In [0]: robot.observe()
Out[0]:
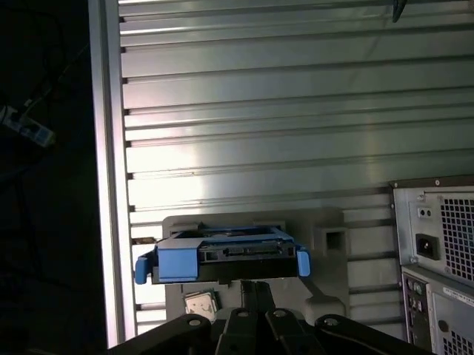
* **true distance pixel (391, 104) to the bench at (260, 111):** 165 millimeters
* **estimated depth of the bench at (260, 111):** 363 millimeters
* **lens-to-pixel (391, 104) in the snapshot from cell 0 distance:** 365 millimeters
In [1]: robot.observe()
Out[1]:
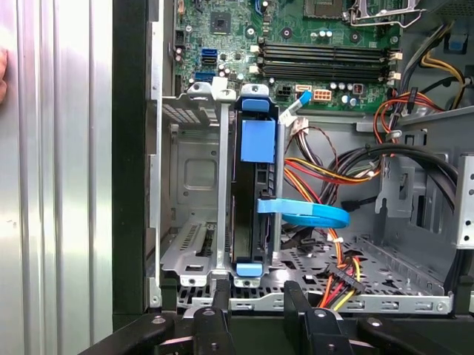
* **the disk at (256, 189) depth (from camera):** 191 millimeters
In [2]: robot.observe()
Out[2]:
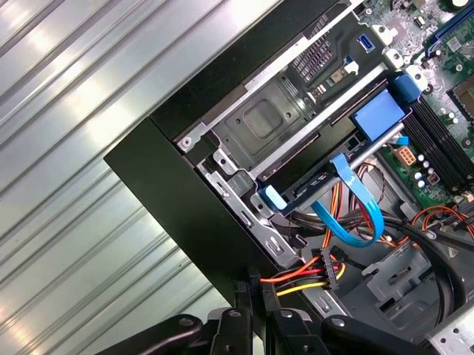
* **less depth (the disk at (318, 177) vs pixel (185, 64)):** The disk at (318, 177)
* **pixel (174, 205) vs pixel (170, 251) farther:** Pixel (170, 251)
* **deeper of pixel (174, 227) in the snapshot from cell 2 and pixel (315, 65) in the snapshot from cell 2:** Pixel (315, 65) in the snapshot from cell 2
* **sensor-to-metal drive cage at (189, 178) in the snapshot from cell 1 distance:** 340 millimeters
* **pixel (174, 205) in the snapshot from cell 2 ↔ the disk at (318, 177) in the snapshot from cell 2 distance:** 91 millimeters
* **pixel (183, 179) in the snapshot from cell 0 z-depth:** 359 millimeters
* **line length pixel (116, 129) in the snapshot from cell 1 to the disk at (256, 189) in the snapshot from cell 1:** 92 millimeters
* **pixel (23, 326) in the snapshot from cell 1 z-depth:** 351 millimeters
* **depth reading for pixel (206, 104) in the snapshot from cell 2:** 162 millimeters
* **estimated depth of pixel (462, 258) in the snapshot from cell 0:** 267 millimeters
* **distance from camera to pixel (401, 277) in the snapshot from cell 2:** 285 millimeters
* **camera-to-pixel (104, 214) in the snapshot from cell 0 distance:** 355 millimeters
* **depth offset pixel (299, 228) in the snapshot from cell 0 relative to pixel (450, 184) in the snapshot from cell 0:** 95 millimeters
